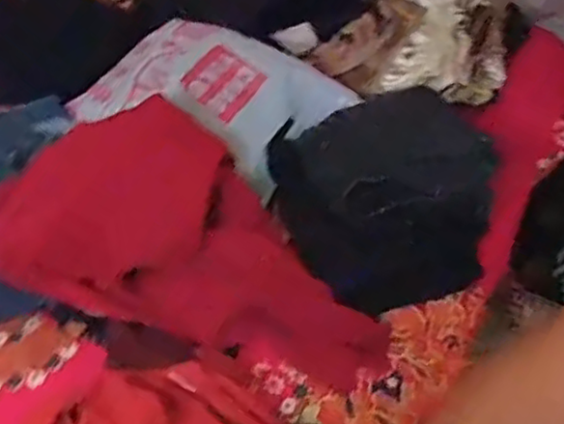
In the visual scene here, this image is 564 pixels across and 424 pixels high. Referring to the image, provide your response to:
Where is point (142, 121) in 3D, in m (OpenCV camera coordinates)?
(-0.177, -0.116, 0.872)

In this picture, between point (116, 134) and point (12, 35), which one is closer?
point (116, 134)

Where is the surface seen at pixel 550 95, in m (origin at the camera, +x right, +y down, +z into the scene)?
(0.530, -0.230, 1.305)

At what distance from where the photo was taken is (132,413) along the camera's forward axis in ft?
2.475

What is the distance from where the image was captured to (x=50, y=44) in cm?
117.1

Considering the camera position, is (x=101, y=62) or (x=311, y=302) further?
(x=101, y=62)

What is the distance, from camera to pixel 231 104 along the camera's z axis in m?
0.969

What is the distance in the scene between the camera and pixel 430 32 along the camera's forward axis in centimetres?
105.6

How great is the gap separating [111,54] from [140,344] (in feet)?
1.937

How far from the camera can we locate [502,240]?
1012mm

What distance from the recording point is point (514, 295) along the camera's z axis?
4.468 feet

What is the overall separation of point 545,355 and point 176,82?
69.1cm

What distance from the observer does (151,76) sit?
3.187 feet

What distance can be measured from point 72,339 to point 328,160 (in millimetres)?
424

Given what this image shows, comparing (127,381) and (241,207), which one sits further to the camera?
(241,207)

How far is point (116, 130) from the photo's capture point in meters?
0.871

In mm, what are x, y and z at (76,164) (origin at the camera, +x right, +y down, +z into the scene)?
(-255, -59, 863)

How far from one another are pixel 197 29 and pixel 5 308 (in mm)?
471

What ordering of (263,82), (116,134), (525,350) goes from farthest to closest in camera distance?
1. (263,82)
2. (116,134)
3. (525,350)

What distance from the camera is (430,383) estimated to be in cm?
84.8

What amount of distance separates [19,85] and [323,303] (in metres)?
0.658

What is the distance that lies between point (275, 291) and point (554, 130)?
549mm

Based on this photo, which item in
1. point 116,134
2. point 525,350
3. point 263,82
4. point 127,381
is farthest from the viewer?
point 263,82
